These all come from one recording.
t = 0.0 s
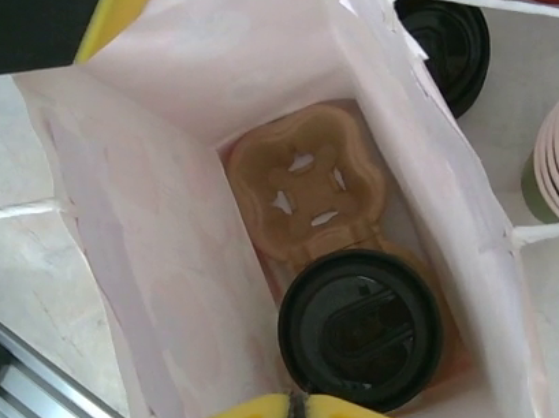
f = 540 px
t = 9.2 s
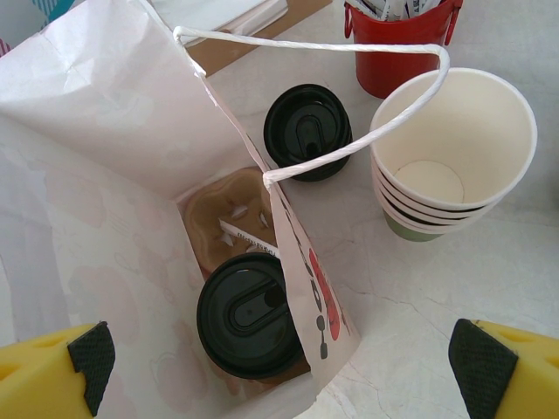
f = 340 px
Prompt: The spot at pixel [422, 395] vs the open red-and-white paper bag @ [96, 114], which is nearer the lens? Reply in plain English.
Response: The open red-and-white paper bag @ [96, 114], by the look of it.

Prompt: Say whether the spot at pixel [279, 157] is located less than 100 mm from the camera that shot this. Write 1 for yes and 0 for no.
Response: 0

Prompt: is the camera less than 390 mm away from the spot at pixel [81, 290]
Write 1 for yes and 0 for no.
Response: 1

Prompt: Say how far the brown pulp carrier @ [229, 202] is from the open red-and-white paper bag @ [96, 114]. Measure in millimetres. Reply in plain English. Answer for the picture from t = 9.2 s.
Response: Approximately 185 mm.

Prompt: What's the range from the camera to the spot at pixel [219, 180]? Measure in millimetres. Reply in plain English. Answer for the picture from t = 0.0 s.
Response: That's 377 mm.

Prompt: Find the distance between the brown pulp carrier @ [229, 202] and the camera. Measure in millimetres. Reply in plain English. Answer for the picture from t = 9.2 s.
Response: About 391 mm from the camera.

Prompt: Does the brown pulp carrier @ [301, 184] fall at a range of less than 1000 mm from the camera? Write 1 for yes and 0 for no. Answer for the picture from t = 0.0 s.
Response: 1

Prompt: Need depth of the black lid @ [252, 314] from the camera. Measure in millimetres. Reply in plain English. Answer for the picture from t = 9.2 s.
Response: About 241 mm from the camera.

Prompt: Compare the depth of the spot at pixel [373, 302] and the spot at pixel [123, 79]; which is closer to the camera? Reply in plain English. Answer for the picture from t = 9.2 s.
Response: The spot at pixel [123, 79] is nearer the lens.

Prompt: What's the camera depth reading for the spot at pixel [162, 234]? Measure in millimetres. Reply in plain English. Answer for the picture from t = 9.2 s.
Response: 317 mm, roughly.

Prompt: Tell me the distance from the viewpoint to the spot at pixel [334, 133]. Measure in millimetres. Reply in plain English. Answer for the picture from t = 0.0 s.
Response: It's about 398 mm away.

